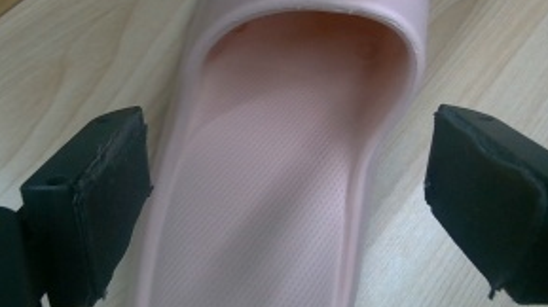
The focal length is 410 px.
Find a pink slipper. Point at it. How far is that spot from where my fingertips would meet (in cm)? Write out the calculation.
Where the fingertips would meet: pixel (280, 128), depth ~ 10.8 cm
Pink slipper: pixel (302, 65), depth ~ 21.0 cm
Ahead = object depth - fingertip depth = 21.0 - 10.8 = 10.2 cm
Right of the fingertips ~ 1.6 cm
Down from the fingertips ~ -3.7 cm
Straight-line distance = sqrt(ahead**2 + right**2 + down**2) = sqrt(10.2**2 + 1.6**2 + (-3.7)**2) = 11.0 cm
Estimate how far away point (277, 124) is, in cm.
20.4
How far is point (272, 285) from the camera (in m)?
0.180
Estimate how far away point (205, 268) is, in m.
0.180
